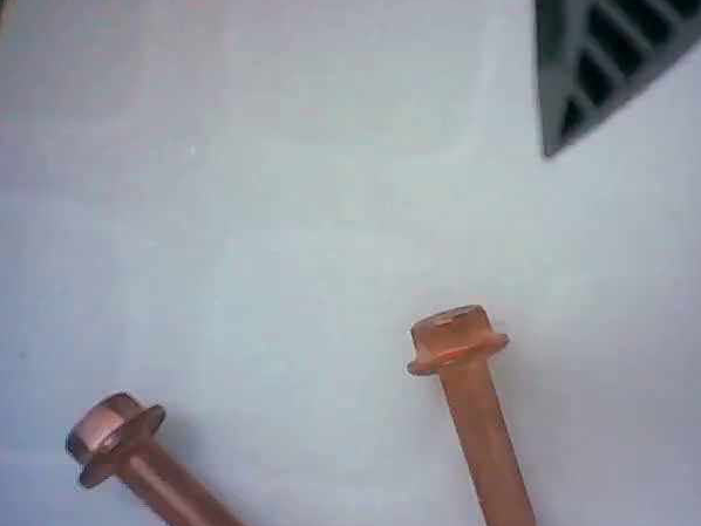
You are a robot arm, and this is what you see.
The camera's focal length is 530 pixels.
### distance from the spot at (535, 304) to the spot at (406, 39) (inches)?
5.0

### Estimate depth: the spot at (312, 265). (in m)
0.232

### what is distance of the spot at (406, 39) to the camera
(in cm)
22.5

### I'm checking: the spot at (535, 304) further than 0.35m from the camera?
No.

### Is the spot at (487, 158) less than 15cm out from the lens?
No.

